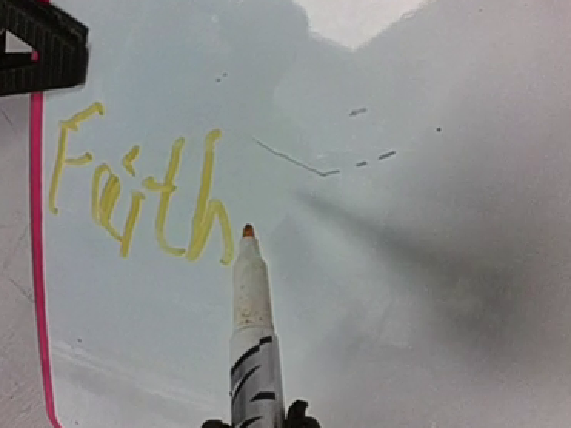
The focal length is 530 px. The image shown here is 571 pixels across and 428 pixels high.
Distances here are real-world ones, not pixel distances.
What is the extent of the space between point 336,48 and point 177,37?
0.046 metres

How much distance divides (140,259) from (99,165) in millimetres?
37

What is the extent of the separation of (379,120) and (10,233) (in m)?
0.338

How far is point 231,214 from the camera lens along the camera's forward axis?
161mm

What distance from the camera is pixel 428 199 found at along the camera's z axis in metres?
0.136

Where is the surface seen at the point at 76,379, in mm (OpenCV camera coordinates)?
(-102, 83, 241)

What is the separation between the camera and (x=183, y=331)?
0.634ft

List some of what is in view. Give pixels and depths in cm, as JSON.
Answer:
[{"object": "white marker", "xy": [254, 367], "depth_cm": 9.8}]

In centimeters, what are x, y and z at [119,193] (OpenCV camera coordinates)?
(-5.6, -0.7, 17.4)

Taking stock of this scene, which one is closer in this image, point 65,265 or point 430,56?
point 430,56

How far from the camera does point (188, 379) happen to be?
206mm

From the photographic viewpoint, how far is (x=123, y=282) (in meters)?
0.194

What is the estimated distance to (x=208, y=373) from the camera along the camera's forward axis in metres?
0.200

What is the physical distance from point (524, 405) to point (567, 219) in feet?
0.223

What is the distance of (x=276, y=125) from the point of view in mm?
142

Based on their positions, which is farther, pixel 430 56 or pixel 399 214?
pixel 399 214

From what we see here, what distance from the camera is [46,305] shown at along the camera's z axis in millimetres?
222
